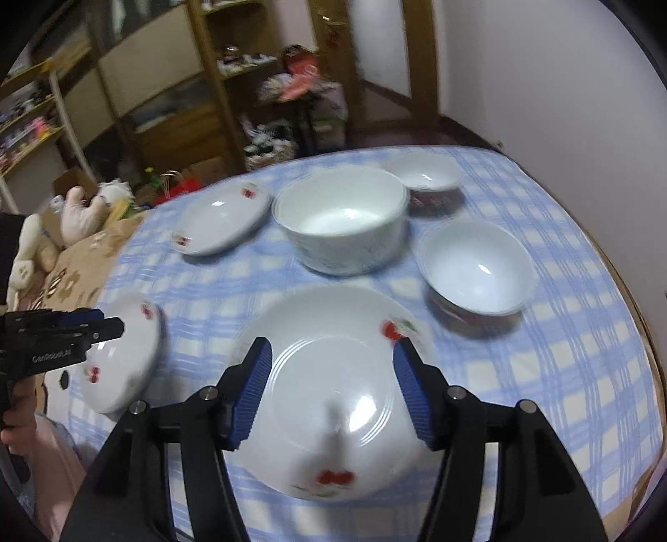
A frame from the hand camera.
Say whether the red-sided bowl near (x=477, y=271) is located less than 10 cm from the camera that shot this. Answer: no
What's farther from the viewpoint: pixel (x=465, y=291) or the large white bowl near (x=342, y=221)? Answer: large white bowl near (x=342, y=221)
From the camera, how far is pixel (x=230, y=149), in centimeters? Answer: 128.9
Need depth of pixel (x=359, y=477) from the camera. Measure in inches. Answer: 5.7
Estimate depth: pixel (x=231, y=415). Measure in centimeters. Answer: 6.7
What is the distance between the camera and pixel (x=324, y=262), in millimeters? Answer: 255
